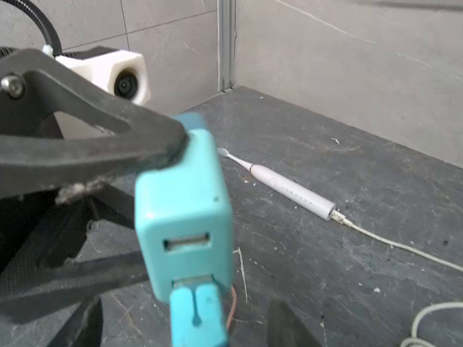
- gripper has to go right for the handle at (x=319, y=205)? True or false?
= true
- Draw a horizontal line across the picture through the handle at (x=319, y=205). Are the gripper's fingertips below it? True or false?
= true
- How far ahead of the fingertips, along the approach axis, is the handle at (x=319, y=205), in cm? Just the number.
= 26.3
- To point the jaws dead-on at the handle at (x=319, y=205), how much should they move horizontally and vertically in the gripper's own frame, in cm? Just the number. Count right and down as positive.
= 17.6, 16.2
